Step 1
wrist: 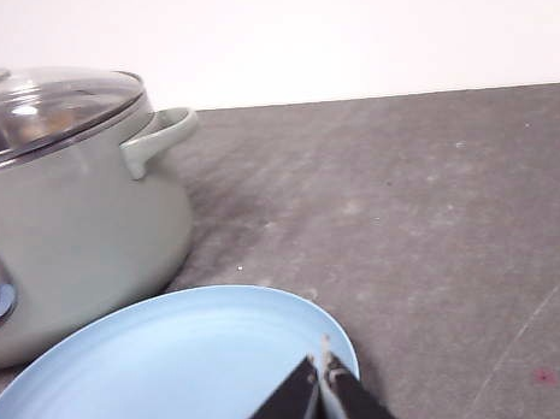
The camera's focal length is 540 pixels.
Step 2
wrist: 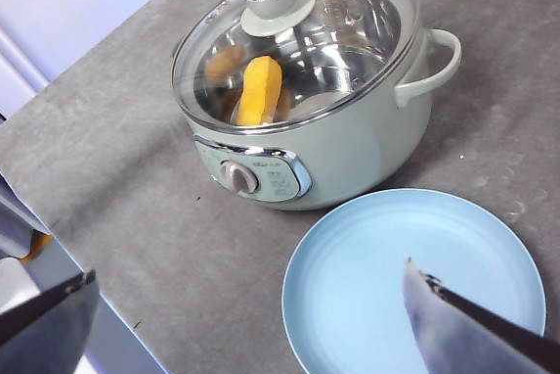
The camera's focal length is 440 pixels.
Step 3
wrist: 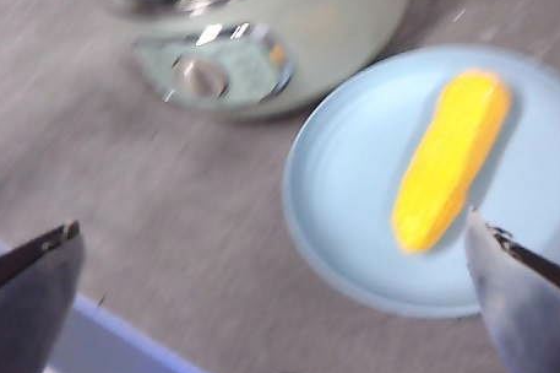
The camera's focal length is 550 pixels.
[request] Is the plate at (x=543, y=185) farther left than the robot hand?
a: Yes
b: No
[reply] b
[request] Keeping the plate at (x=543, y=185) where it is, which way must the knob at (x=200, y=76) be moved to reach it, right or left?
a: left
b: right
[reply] b
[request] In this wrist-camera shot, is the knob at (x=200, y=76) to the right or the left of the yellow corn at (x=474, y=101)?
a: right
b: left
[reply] b
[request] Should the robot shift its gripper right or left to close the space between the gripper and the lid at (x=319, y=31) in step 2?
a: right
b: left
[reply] a
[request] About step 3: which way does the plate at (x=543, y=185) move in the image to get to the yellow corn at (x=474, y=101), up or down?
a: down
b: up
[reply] b
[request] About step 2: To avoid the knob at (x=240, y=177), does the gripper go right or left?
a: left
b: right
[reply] b
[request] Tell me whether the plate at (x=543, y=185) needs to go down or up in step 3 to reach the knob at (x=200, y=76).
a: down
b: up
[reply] b
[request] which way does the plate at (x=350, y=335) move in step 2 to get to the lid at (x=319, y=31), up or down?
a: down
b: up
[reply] b
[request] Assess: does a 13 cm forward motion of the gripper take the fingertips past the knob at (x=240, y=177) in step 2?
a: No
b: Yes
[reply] a
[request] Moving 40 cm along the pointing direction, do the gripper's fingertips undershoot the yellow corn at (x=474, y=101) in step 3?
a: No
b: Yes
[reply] a
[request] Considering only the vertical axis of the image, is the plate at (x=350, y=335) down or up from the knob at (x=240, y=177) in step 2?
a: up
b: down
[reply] b
